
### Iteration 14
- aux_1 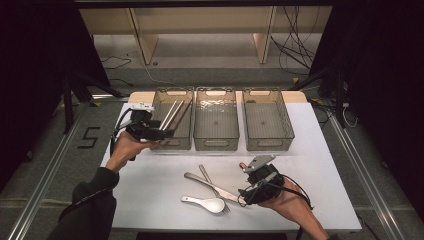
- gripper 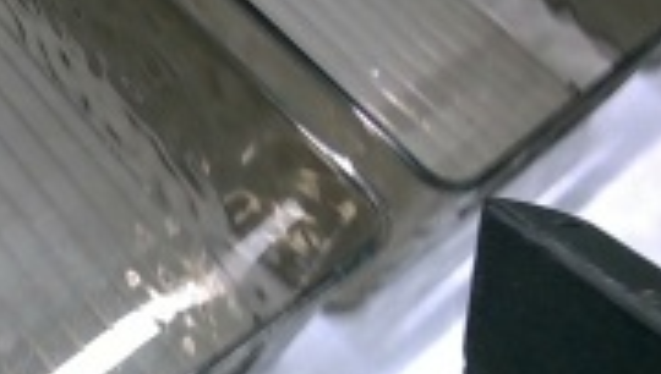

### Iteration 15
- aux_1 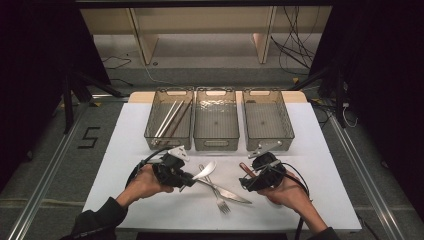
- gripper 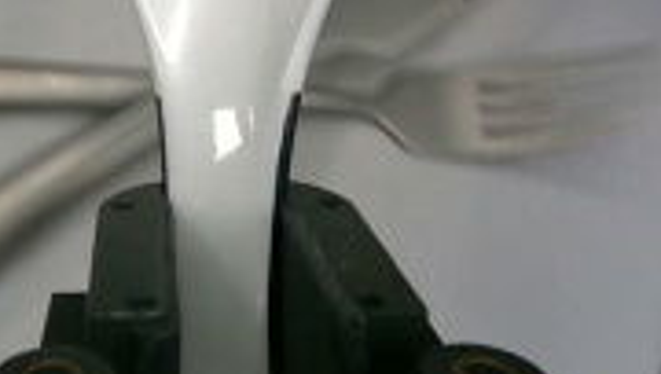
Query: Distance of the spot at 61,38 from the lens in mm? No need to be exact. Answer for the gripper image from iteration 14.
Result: Estimated at 240 millimetres.
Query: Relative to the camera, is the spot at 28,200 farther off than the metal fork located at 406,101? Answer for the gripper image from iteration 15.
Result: no
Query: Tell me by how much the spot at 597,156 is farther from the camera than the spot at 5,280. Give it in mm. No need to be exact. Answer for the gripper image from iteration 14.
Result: About 106 millimetres further away.
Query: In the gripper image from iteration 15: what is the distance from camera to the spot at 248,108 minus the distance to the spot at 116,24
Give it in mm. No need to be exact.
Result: That's about -97 millimetres.
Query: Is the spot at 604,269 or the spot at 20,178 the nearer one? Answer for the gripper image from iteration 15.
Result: The spot at 20,178, by the look of it.
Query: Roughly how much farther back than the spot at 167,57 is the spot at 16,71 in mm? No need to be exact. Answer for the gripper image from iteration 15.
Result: The gap is 83 millimetres.
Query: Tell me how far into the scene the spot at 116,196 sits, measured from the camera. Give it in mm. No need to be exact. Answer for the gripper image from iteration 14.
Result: The depth is 241 millimetres.
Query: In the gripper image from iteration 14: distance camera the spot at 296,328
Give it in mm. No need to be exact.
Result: 168 millimetres.
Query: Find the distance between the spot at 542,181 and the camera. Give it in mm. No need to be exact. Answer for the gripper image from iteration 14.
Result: Depth: 305 millimetres.
